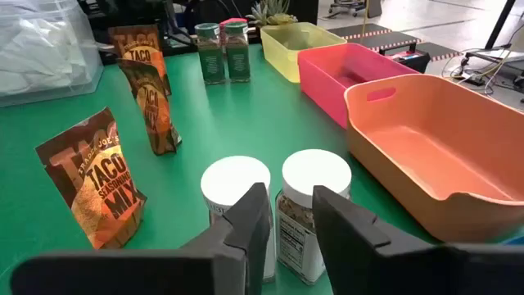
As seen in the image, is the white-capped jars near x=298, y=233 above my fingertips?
no
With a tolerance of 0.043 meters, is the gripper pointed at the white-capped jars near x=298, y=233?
no
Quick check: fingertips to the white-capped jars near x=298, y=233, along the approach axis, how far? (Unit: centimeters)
5.9 centimeters
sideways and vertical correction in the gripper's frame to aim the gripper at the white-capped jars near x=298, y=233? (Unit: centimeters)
right 1.3 centimeters / down 6.6 centimeters
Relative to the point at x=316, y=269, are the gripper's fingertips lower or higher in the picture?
higher
